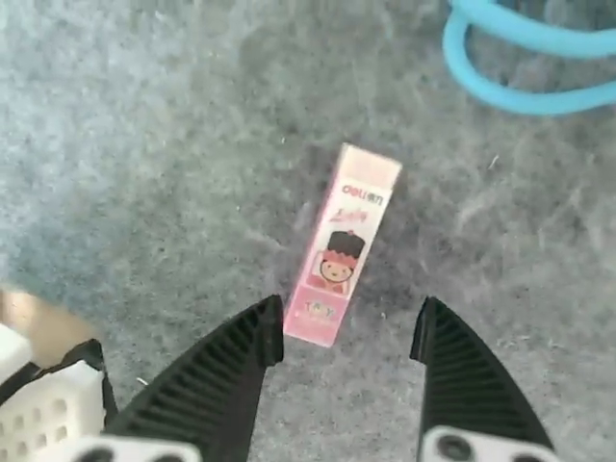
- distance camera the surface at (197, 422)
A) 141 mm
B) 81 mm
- B
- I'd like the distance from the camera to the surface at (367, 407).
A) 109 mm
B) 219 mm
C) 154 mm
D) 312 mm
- C
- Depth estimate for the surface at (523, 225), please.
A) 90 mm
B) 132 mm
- B
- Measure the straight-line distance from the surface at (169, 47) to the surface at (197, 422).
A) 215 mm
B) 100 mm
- B
